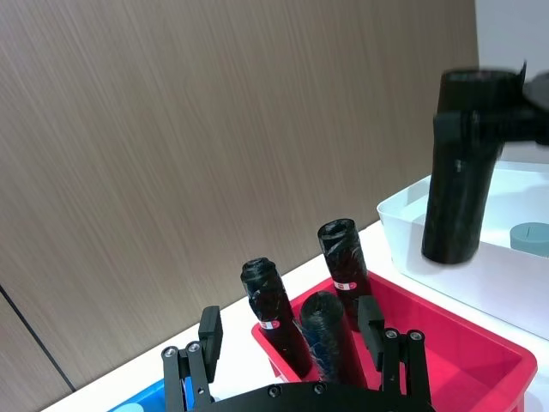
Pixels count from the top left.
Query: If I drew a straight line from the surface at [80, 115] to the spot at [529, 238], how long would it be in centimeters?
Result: About 59.4 cm apart.
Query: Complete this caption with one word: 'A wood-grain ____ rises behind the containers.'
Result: panel
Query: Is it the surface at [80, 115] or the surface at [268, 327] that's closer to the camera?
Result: The surface at [268, 327] is in front.
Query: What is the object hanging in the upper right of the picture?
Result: It is a dark cylindrical object held by another gripper.
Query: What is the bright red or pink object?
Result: A plastic bin
